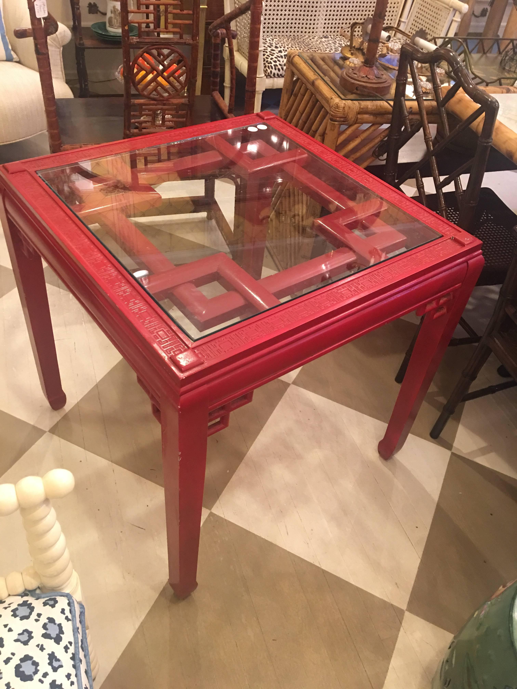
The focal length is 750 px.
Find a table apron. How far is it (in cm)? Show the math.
Pixel: (325, 337)
Edges: (182, 391), (480, 253)
Apparent span = sqrt((480 - 182)^2 + (391 - 253)^2) = 328 px
Physical span: about 70.6 cm
Depth = focal length * physical span / apparent span = 750 * 70.6 / 328 = 161.4 cm
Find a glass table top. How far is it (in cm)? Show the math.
Pixel: (231, 222)
Edges: (49, 186), (435, 238)
Apparent span = sqrt((435 - 49)^2 + (238 - 186)^2) = 389 px
Physical span: about 94.6 cm
Depth = focal length * physical span / apparent span = 750 * 94.6 / 389 = 182.4 cm
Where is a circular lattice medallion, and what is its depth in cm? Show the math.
Pixel: (159, 72)
Edges: (131, 70), (188, 74)
Apparent span = sqrt((188 - 131)^2 + (74 - 70)^2) = 57 px
Physical span: about 21.6 cm
Depth = focal length * physical span / apparent span = 750 * 21.6 / 57 = 284.2 cm
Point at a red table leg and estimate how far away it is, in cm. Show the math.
Pixel: (183, 486)
Edges: (181, 596), (185, 395)
Apparent span = sqrt((185 - 181)^2 + (596 - 395)^2) = 201 px
Physical span: about 43.0 cm
Depth = focal length * physical span / apparent span = 750 * 43.0 / 201 = 160.4 cm
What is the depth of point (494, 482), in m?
2.311
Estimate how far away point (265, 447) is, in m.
2.321
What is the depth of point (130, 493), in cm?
215.2
